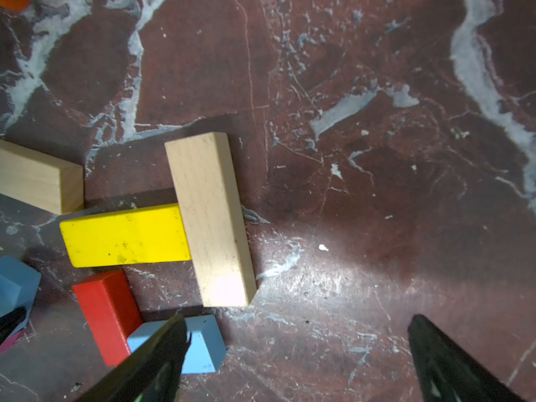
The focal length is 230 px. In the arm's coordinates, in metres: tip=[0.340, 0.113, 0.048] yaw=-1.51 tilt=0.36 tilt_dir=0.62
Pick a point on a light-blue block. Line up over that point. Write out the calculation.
Light-blue block: pixel (206, 350)
Where the gripper would land: (310, 279)
Gap right in the picture ≈ -0.062 m
Gap up in the picture ≈ -0.044 m
Picture right, in the arm's axes = (cos(yaw), sin(yaw)) = (cos(-1.51), sin(-1.51)) = (0.061, -0.998)
Picture up, in the arm's axes = (-sin(yaw), cos(yaw)) = (0.998, 0.061)
Move = gap right × picture right + gap up × picture up = -0.062 × (0.061, -0.998) + (-0.044) × (0.998, 0.061) = (-0.048, 0.059) m
Target = tip + move = (0.340, 0.113) + (-0.048, 0.059) = (0.292, 0.172) m
Length of the move = √((-0.048)² + 0.059²) = 0.076 m
Lined up already (within 0.02 m)? 0.076 ≥ 0.02, so no
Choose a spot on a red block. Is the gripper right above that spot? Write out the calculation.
Red block: pixel (104, 295)
Where the gripper would land: (310, 279)
Gap right in the picture ≈ -0.134 m
Gap up in the picture ≈ -0.019 m
Picture right, in the arm's axes = (cos(yaw), sin(yaw)) = (cos(-1.51), sin(-1.51)) = (0.061, -0.998)
Picture up, in the arm's axes = (-sin(yaw), cos(yaw)) = (0.998, 0.061)
Move = gap right × picture right + gap up × picture up = -0.134 × (0.061, -0.998) + (-0.019) × (0.998, 0.061) = (-0.027, 0.133) m
Target = tip + move = (0.340, 0.113) + (-0.027, 0.133) = (0.313, 0.246) m
Length of the move = √((-0.027)² + 0.133²) = 0.136 m
Lined up (within 0.02 m)? 0.136 ≥ 0.02, so no
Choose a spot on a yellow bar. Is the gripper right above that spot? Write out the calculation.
Yellow bar: pixel (142, 235)
Where the gripper would land: (310, 279)
Gap right in the picture ≈ -0.098 m
Gap up in the picture ≈ 0.022 m
Picture right, in the arm's axes = (cos(yaw), sin(yaw)) = (cos(-1.51), sin(-1.51)) = (0.061, -0.998)
Picture up, in the arm's axes = (-sin(yaw), cos(yaw)) = (0.998, 0.061)
Move = gap right × picture right + gap up × picture up = -0.098 × (0.061, -0.998) + 0.022 × (0.998, 0.061) = (0.016, 0.099) m
Target = tip + move = (0.340, 0.113) + (0.016, 0.099) = (0.356, 0.212) m
Length of the move = √(0.016² + 0.099²) = 0.100 m
Lined up (within 0.02 m)? 0.100 ≥ 0.02, so no
